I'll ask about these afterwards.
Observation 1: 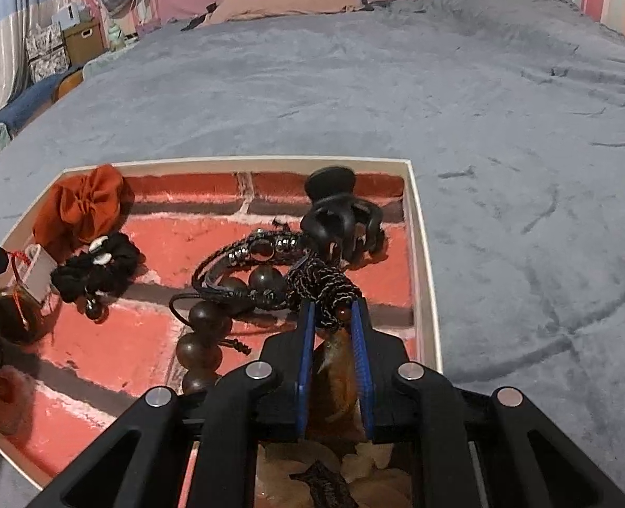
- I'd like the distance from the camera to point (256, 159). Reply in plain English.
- Close to 8.9 inches.
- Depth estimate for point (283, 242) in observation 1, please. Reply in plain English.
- About 7.4 inches from the camera.
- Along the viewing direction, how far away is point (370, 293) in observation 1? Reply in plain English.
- That's 6.9 inches.
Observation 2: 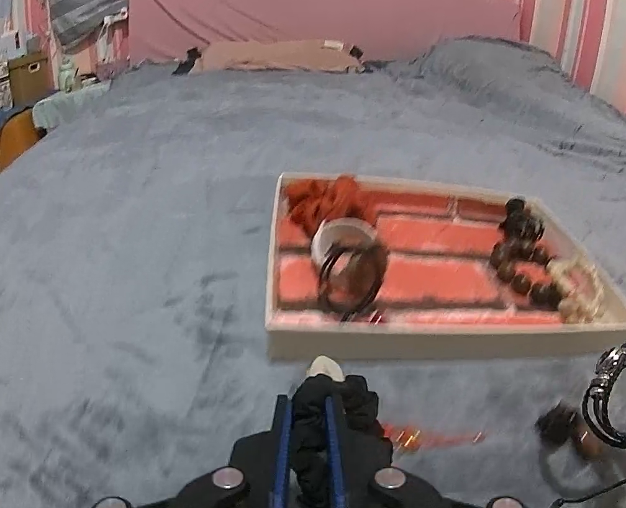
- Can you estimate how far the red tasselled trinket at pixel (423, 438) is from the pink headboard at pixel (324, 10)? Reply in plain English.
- Somewhere around 72.6 inches.
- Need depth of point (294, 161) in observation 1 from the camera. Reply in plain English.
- Estimated at 8.7 inches.
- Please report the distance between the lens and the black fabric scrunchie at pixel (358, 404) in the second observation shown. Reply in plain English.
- 4.7 inches, roughly.
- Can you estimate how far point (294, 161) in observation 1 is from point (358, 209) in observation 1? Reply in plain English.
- 2.7 inches or so.
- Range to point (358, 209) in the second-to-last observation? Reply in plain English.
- The camera is 7.1 inches from point (358, 209) in the second-to-last observation.
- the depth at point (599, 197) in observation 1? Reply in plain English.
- 8.2 inches or so.
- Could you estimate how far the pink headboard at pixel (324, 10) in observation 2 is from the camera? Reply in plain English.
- Its depth is about 60.7 inches.
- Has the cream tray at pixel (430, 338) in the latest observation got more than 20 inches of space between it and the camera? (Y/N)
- N
